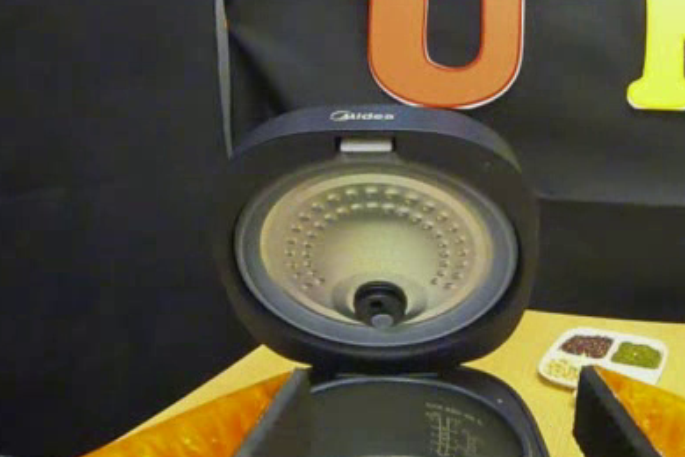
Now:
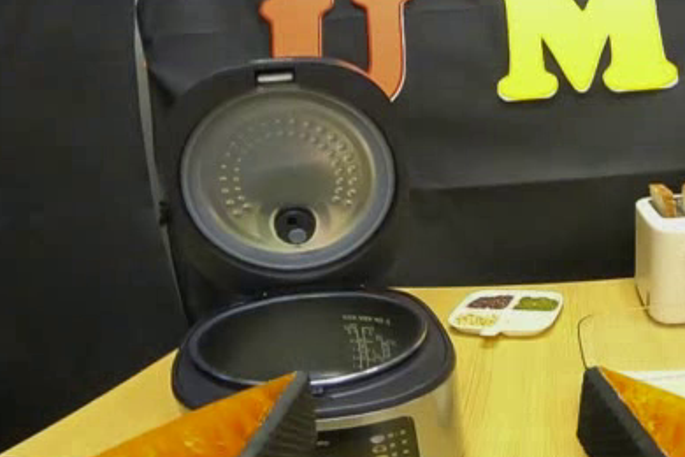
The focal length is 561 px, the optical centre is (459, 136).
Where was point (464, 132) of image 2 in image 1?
[583, 138]
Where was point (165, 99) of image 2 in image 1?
[246, 68]
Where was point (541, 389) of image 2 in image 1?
out of view
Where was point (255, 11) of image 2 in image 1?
out of view
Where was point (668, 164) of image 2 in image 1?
out of view
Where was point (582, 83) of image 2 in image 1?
out of view
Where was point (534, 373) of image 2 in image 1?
hidden
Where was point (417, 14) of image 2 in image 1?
out of view
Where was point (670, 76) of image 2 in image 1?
out of view
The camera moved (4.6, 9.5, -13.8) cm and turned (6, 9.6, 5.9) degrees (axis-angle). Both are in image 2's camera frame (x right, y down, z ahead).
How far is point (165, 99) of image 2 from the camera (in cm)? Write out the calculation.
Match in image 1: (246, 68)
Lens distortion: too large to triangulate
Depth by eye: about 108.3 cm
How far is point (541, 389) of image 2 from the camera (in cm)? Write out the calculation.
Match in image 1: out of view, so can't triangulate
Depth by eye: about 54.5 cm
